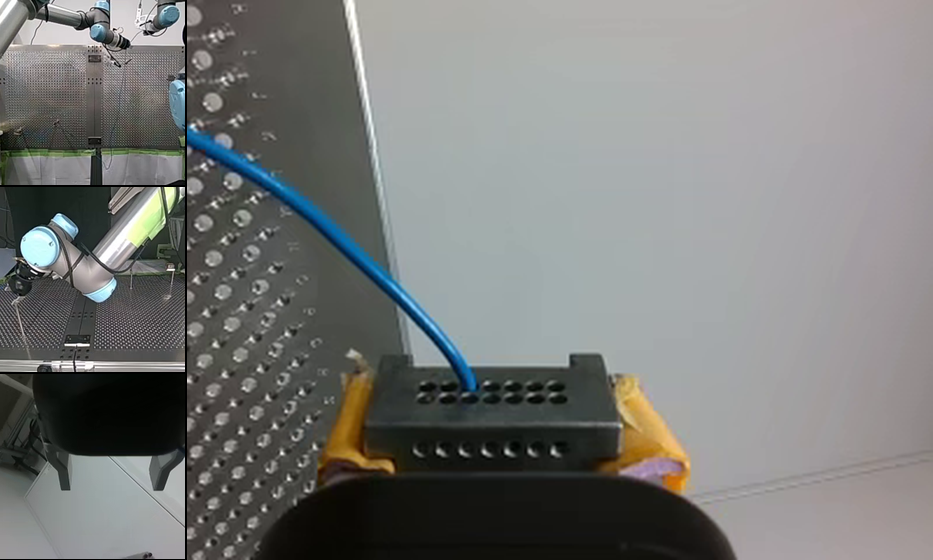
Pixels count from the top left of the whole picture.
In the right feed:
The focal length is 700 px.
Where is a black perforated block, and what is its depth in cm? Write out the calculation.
Pixel: (495, 404)
Edge pixels: (367, 413), (614, 413)
Apparent size = 614 - 367 = 247 px
Physical size ≈ 4.0 cm
Distance from the camera = focal length · physical size / apparent size = 700 · 4.0 / 247 = 11.3 cm
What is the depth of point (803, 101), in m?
1.070
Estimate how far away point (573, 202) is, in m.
1.041
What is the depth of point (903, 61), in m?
1.078
